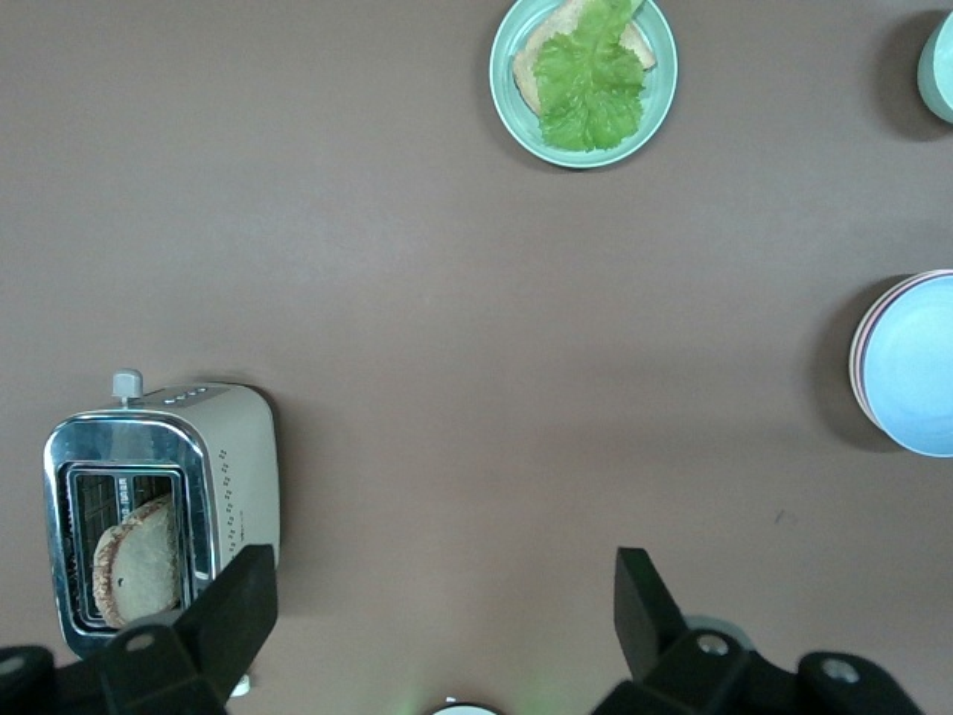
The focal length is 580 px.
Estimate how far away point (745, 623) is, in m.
0.71
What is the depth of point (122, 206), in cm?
65.2
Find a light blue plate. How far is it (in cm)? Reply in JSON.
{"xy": [909, 358], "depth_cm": 65.0}
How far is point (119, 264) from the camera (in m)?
0.66
